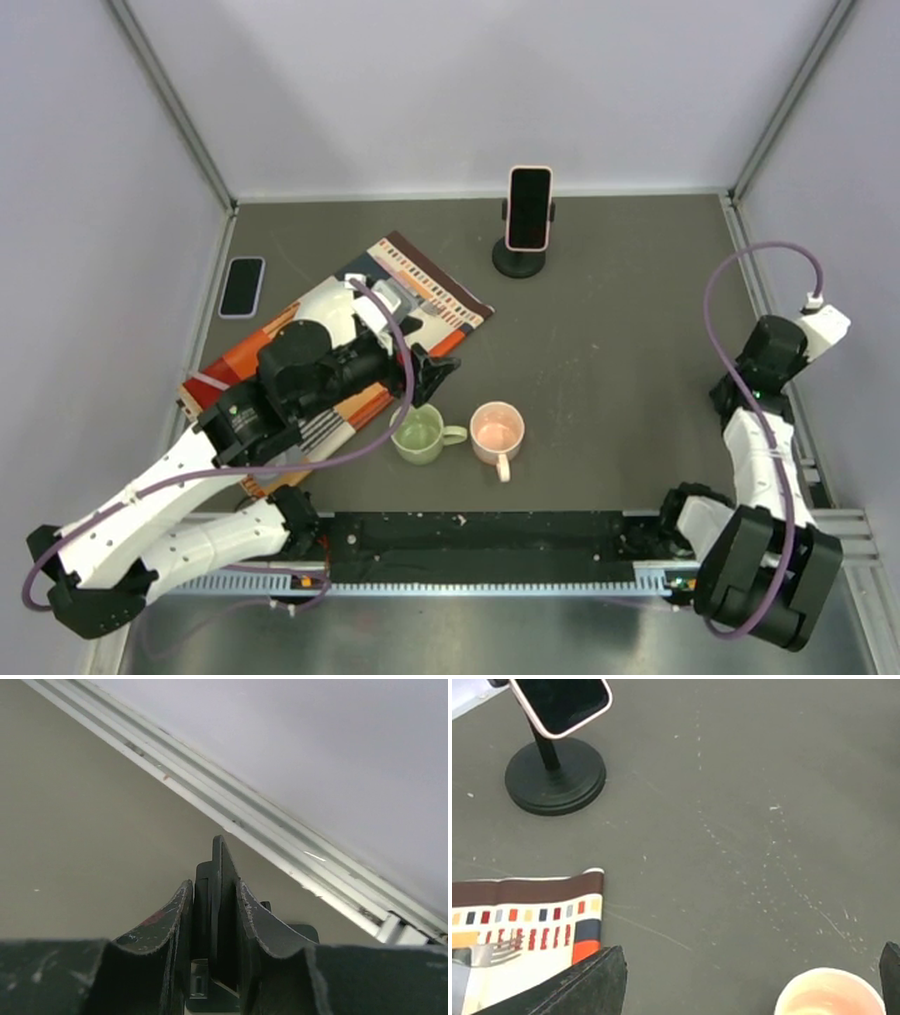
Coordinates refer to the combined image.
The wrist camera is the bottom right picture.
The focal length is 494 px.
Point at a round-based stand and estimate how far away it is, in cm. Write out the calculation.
Pixel: (555, 787)
Edges: (505, 776), (606, 776)
Size in pixels = 606 − 505 = 101 px
Physical size ≈ 11.2 cm
Distance = focal length × physical size / size in pixels = 494 × 11.2 / 101 = 54.8 cm
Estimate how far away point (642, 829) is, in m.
0.549
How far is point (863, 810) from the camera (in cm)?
58.3
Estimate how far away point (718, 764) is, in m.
0.604
